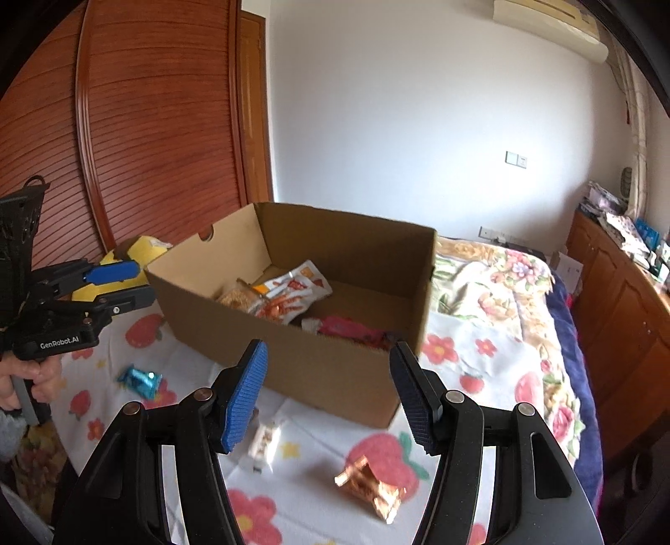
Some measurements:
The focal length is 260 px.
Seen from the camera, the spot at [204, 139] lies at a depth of 84.9 centimeters.
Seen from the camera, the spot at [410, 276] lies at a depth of 37.3 centimeters.
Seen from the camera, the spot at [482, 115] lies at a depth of 123.4 centimeters.
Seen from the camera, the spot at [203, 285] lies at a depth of 33.7 centimeters.
